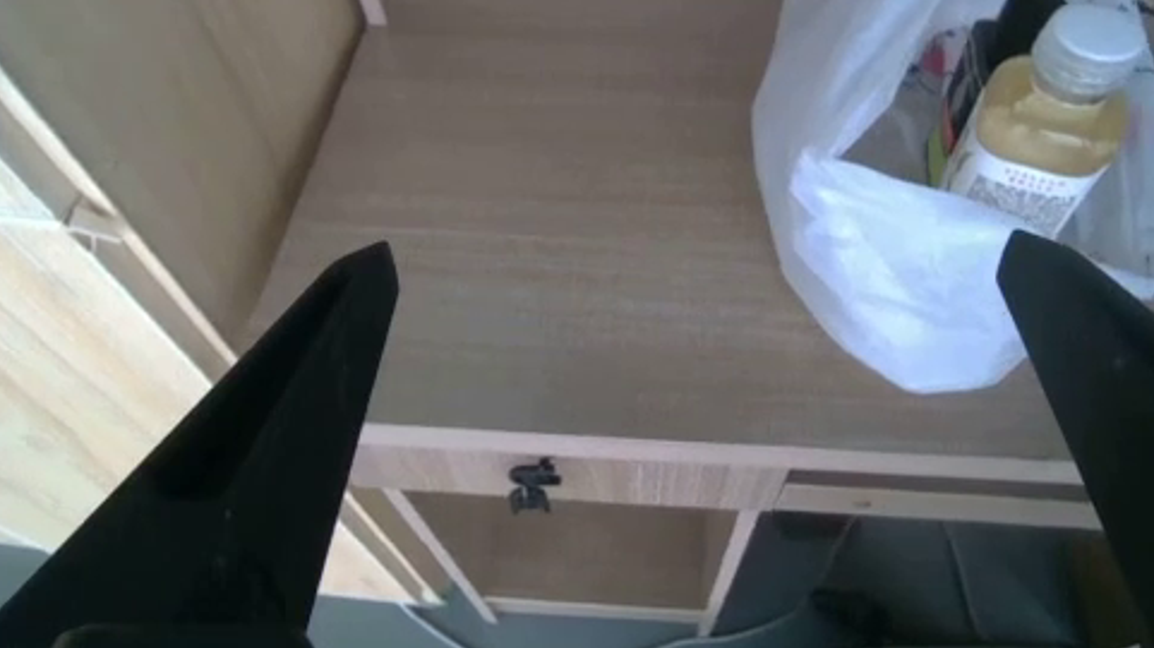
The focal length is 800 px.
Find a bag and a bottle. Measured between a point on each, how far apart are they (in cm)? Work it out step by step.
Bag: at (891, 246), depth ≈ 34.5 cm
Bottle: at (1044, 130), depth ≈ 34.5 cm
Gap across the image ≈ 8.4 cm
Depth gap = 34.5 - 34.5 = 0.0 cm
Distance = √(gap across the image² + depth gap²) = √(8.4² + 0.0²) = 8.4 cm
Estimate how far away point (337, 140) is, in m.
0.529
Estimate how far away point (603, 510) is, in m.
0.989
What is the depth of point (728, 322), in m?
0.450
